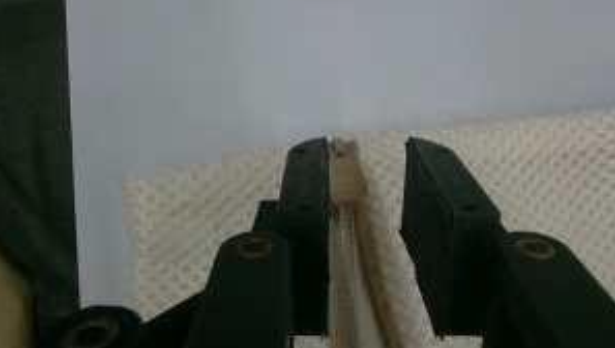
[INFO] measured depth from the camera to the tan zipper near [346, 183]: 12.9 centimeters
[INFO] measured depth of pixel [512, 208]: 14.5 centimeters
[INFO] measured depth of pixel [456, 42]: 15.8 centimeters
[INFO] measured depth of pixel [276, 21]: 15.7 centimeters
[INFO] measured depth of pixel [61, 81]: 23.6 centimeters
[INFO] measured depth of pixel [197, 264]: 13.8 centimeters
